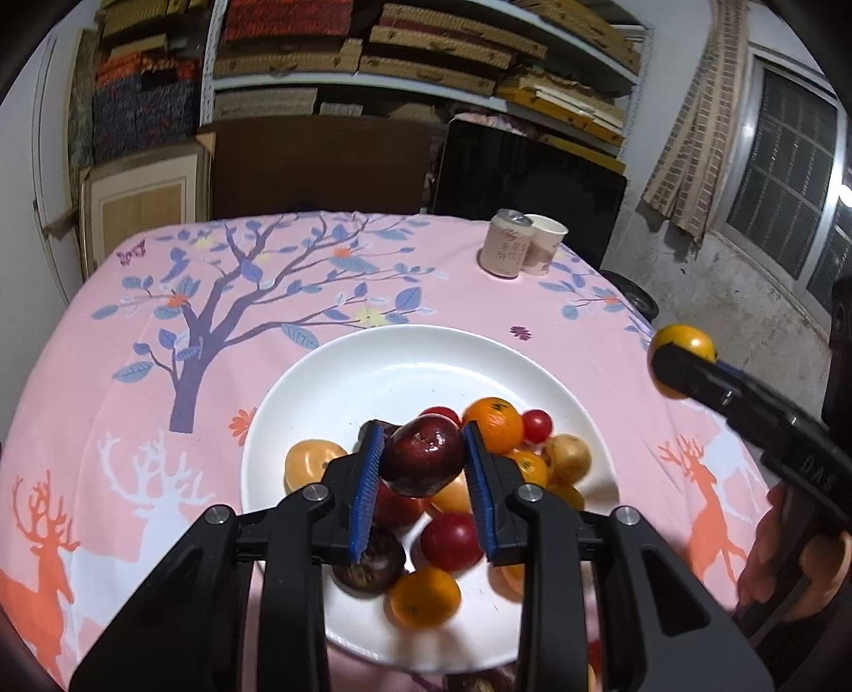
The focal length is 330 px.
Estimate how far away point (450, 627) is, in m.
0.136
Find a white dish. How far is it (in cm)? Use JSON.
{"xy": [386, 373], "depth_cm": 26.4}
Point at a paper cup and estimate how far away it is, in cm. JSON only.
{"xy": [551, 231], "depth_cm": 44.0}
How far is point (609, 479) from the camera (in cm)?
20.1
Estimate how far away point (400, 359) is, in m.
0.272
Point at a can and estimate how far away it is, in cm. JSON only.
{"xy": [510, 234], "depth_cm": 42.0}
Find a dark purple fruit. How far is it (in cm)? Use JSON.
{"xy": [424, 455], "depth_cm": 10.0}
